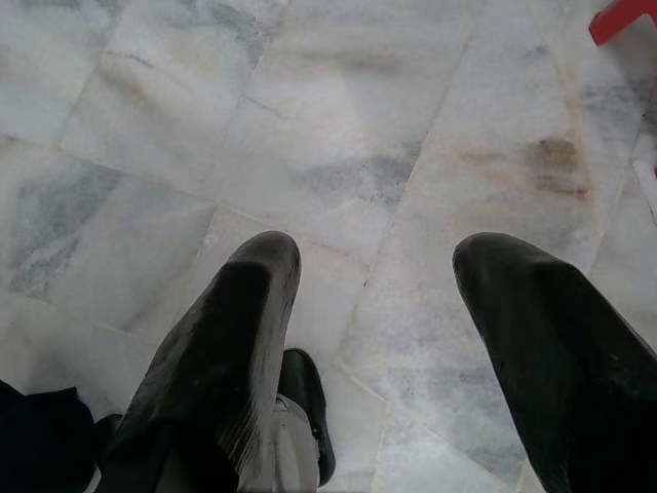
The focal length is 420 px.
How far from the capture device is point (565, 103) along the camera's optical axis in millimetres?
693

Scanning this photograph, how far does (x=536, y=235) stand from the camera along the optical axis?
2.153ft

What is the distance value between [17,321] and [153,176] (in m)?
0.317

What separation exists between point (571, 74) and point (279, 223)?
55.5 cm

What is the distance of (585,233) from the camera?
65.7cm

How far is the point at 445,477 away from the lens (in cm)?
60.0

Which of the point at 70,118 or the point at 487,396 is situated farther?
the point at 70,118

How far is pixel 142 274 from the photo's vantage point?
2.174 feet

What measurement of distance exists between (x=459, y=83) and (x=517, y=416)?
0.719 meters

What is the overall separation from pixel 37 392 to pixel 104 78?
0.539 metres

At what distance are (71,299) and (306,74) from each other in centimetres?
53.8

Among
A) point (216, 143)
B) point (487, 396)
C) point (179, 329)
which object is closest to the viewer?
point (179, 329)

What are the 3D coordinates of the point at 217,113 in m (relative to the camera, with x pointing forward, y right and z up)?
(0.708, -0.194, 0.217)

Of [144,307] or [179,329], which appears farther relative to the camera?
[144,307]

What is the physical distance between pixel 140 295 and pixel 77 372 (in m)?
0.152

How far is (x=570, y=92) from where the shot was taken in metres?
0.696

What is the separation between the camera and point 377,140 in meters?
0.687

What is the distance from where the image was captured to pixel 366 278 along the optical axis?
647mm

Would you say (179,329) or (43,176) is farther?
(43,176)

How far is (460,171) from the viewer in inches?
26.54

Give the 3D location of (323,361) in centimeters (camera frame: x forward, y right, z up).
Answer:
(62.8, -1.0, -18.4)

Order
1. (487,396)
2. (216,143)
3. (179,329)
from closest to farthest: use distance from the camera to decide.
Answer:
(179,329)
(487,396)
(216,143)

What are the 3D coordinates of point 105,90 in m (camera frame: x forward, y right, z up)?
(0.730, -0.400, 0.265)
